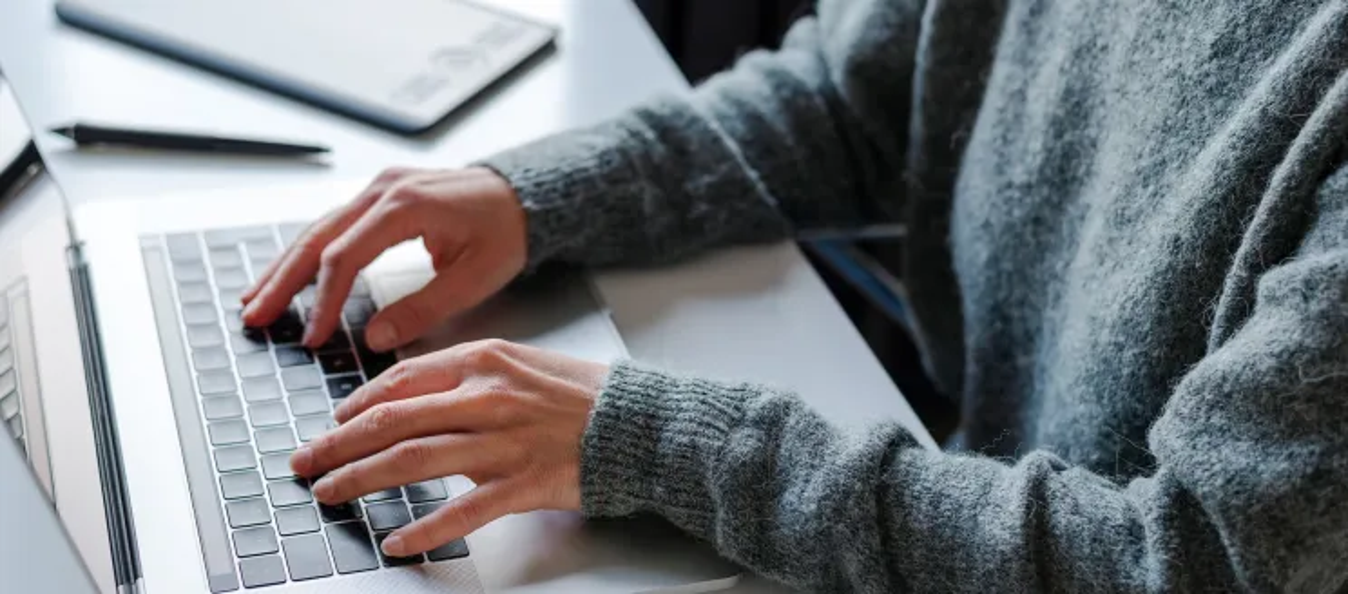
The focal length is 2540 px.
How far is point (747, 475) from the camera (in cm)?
111.2
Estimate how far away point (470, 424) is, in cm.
114.1
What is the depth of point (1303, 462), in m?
1.022
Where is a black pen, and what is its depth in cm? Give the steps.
Position in the image: (178, 142)
Edges: (51, 131), (327, 149)
Size in the image = sqrt((327 - 51)^2 + (149 - 131)^2) = 277 px
Actual size ≈ 15.0 cm
Distance = focal length * actual size / size in the image = 2540 * 15.0 / 277 = 137.5 cm
